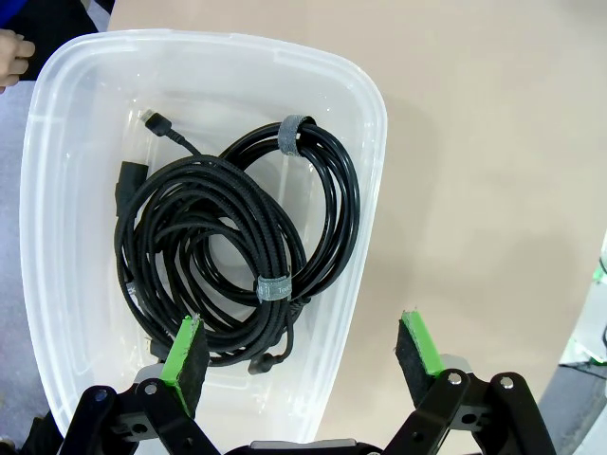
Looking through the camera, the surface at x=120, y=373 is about 29.5 cm away.
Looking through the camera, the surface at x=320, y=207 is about 28.4 cm away.
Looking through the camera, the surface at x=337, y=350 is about 20.0 cm away.
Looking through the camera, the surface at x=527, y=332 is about 34.4 cm away.
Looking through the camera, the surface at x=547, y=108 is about 27.9 cm away.
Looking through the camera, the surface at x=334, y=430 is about 35.7 cm away.
